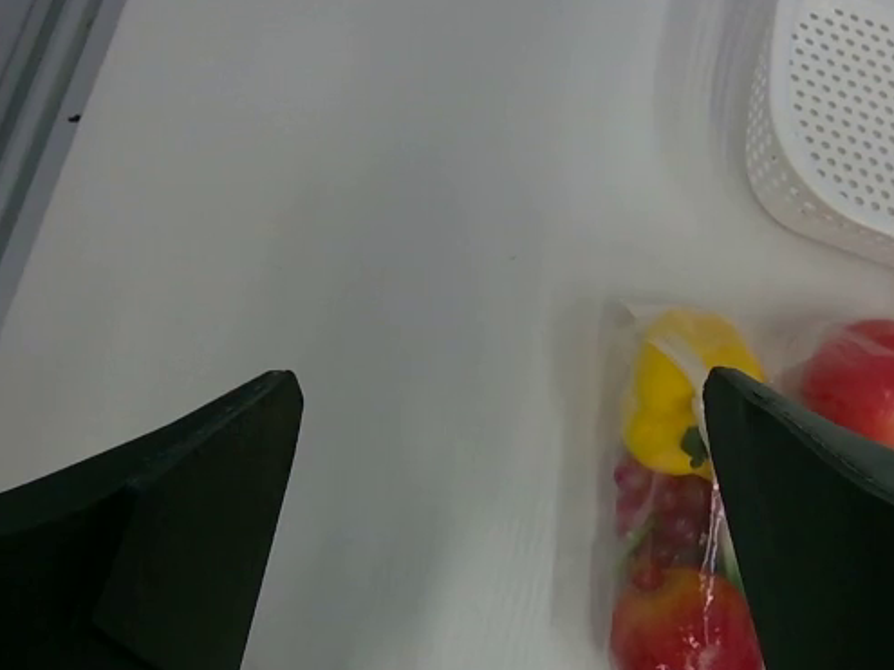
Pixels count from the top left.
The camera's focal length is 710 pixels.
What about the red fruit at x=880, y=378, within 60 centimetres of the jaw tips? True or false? true
